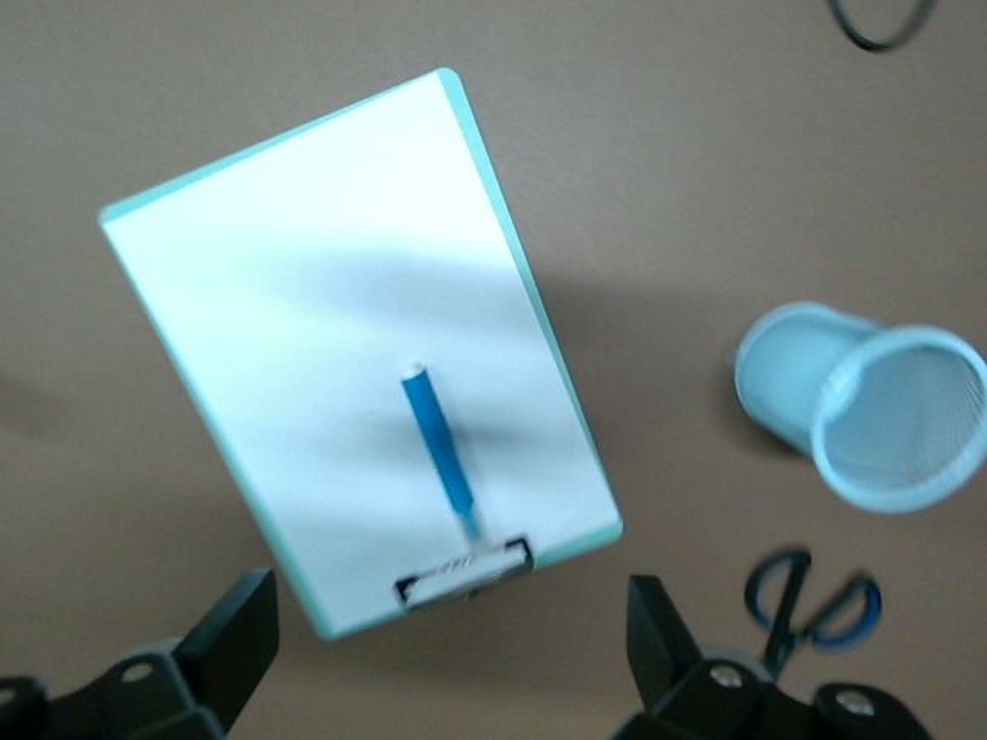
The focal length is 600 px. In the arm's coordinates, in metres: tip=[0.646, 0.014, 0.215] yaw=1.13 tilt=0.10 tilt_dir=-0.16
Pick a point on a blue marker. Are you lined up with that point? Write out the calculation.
Blue marker: at (429, 417)
Spot straight below the gripper: (466, 395)
Offset right in the picture ≈ -0.023 m
Offset up in the picture ≈ -0.011 m
Picture right, in the arm's axes = (cos(yaw), sin(yaw)) = (cos(1.13), sin(1.13)) = (0.427, 0.904)
Picture up, in the arm's axes = (-sin(yaw), cos(yaw)) = (-0.904, 0.427)
Move = offset right × picture right + offset up × picture up = -0.023 × (0.427, 0.904) + (-0.011) × (-0.904, 0.427) = (0.000, -0.025) m
New position = tip + move = (0.646, 0.014) + (0.000, -0.025) = (0.646, -0.011) m
Distance to move = √(0.000² + (-0.025)²) = 0.025 m
Lined up (within 0.02 m)? 0.025 ≥ 0.02, so no
